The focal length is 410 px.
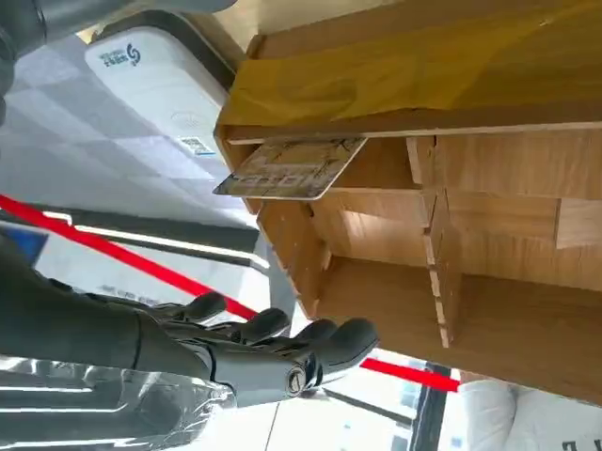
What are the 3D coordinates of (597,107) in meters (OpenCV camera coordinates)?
(0.092, -0.037, 0.133)

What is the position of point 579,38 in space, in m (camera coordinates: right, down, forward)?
(0.093, -0.063, 0.144)

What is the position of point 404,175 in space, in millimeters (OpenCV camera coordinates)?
(45, -22, 183)

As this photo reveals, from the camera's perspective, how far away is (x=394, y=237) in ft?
0.899

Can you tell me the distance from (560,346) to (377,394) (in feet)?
11.237

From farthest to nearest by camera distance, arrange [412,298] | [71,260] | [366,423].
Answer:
[71,260] → [366,423] → [412,298]

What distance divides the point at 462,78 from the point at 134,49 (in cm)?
17.5

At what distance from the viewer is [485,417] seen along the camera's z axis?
0.806m

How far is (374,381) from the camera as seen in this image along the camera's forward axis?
11.161 feet

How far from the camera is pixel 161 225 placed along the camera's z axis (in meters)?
4.063

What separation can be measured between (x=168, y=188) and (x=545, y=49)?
3.164 m

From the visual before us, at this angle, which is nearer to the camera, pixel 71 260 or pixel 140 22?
pixel 140 22

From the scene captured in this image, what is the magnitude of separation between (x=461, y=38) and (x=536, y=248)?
12.6 cm

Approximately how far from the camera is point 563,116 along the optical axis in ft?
0.446

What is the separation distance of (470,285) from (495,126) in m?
0.147

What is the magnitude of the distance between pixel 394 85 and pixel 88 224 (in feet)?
16.645

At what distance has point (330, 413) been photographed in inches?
137.36

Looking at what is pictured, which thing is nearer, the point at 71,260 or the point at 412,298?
the point at 412,298

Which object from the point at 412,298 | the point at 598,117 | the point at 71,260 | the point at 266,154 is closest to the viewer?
the point at 598,117

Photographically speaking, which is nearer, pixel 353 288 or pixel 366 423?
pixel 353 288

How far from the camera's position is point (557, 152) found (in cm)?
16.1

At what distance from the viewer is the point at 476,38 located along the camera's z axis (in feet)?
0.529

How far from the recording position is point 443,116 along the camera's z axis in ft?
0.510
